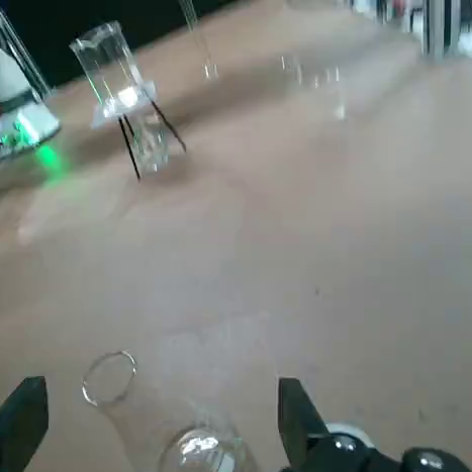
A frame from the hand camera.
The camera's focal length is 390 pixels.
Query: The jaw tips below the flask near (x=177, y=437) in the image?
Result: No
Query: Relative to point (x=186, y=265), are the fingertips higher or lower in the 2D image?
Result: Lower
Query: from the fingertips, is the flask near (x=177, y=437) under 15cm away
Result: No
